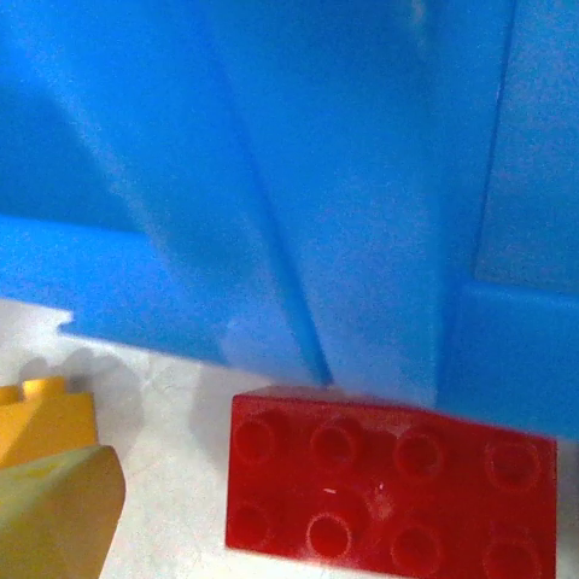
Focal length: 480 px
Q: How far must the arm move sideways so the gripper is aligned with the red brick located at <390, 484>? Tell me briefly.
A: For the red brick located at <390, 484>: 7 mm right.
